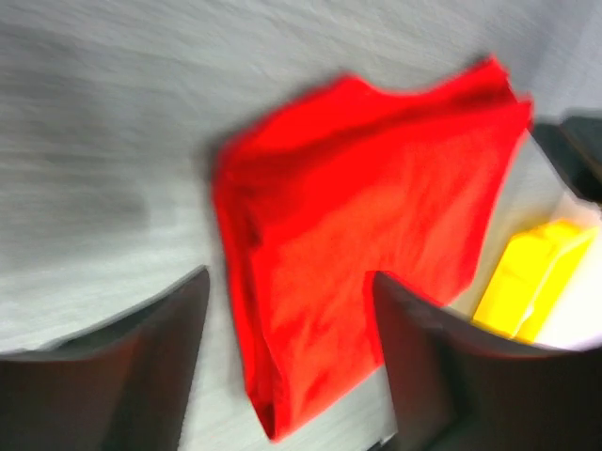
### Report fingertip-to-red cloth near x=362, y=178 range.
7.8 centimeters

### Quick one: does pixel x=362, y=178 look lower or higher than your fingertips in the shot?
higher

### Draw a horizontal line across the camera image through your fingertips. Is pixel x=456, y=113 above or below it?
above

